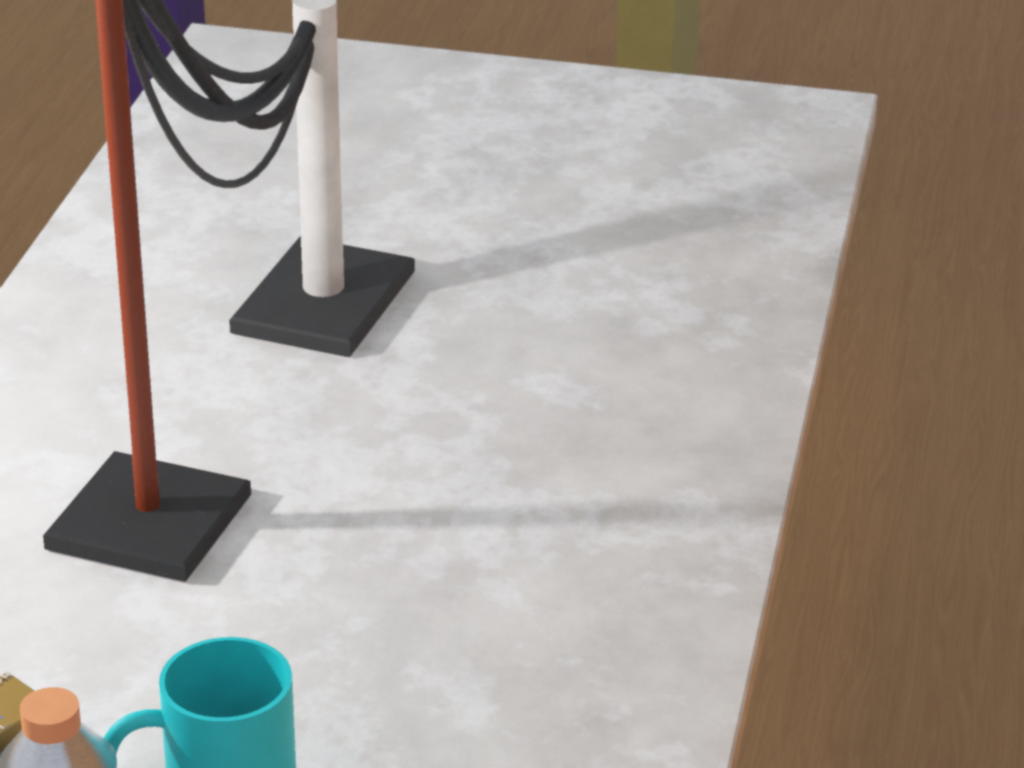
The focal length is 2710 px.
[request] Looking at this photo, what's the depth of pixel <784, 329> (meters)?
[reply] About 1.95 meters.
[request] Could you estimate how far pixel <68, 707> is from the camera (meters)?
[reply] About 1.38 meters.
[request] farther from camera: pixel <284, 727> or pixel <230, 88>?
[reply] Pixel <230, 88>.
